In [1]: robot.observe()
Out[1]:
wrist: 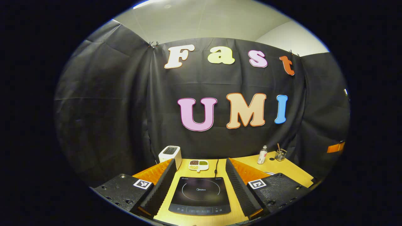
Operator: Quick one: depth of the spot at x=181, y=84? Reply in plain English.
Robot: The spot at x=181, y=84 sits 0.745 m from the camera.
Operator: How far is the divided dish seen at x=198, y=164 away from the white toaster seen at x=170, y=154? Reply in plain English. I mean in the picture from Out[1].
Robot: The segment joining the divided dish seen at x=198, y=164 and the white toaster seen at x=170, y=154 has a length of 0.242 m.
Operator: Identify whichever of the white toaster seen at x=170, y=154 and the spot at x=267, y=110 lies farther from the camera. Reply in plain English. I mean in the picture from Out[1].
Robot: Of the white toaster seen at x=170, y=154 and the spot at x=267, y=110, the more remote from the camera is the spot at x=267, y=110.
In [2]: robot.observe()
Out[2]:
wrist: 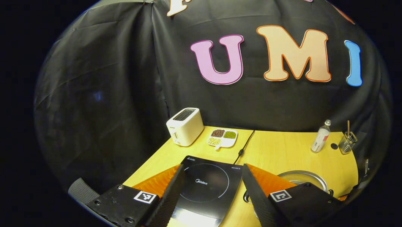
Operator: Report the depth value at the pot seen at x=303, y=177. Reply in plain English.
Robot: The distance between the lens and the pot seen at x=303, y=177 is 0.254 m.
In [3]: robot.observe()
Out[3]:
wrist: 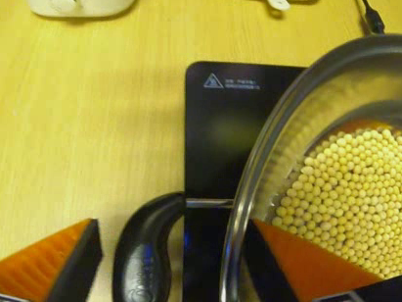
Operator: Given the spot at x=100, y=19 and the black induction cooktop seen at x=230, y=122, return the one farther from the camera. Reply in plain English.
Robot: Comparing how far the spot at x=100, y=19 and the black induction cooktop seen at x=230, y=122 are from the camera, the farther is the spot at x=100, y=19.
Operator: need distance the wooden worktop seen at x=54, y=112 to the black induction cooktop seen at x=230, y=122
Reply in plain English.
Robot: In the real scene, the wooden worktop seen at x=54, y=112 and the black induction cooktop seen at x=230, y=122 are separated by 0.156 m, point to point.
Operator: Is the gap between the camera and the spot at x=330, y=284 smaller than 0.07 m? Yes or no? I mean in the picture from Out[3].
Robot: no
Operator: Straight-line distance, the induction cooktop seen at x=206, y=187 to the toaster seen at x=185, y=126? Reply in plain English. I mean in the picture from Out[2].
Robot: The real-world distance between the induction cooktop seen at x=206, y=187 and the toaster seen at x=185, y=126 is approximately 0.341 m.
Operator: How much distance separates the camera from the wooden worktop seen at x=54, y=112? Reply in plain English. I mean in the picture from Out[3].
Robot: The wooden worktop seen at x=54, y=112 appears at a camera distance of 0.257 m.
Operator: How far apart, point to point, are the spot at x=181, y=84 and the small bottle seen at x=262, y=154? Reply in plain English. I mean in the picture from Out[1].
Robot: From the spot at x=181, y=84 to the small bottle seen at x=262, y=154 it is 0.890 m.
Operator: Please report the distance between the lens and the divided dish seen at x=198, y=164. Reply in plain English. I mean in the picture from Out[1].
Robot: The range from the camera to the divided dish seen at x=198, y=164 is 0.686 m.
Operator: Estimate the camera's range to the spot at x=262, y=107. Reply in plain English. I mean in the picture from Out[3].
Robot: From where the picture was taken, the spot at x=262, y=107 is about 0.242 m away.
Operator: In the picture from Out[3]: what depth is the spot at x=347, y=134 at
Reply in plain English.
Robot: The photo places the spot at x=347, y=134 at a depth of 0.203 m.
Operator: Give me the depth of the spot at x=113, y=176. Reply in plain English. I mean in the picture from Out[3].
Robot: From where the picture was taken, the spot at x=113, y=176 is about 0.246 m away.
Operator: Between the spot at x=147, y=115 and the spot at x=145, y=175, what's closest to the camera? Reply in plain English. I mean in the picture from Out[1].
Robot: Comparing the spot at x=147, y=115 and the spot at x=145, y=175, the smaller distance from the camera belongs to the spot at x=145, y=175.
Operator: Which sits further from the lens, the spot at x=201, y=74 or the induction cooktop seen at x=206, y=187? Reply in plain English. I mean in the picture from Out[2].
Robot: For the induction cooktop seen at x=206, y=187 versus the spot at x=201, y=74, the deeper object is the spot at x=201, y=74.
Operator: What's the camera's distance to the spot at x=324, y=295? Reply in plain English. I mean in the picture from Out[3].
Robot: The estimated depth of the spot at x=324, y=295 from the camera is 0.088 m.
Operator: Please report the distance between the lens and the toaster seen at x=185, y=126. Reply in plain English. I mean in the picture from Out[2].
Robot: Seen from the camera, the toaster seen at x=185, y=126 lies at a depth of 0.589 m.
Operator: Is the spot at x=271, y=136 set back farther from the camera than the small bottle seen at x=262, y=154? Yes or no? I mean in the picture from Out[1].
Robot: yes
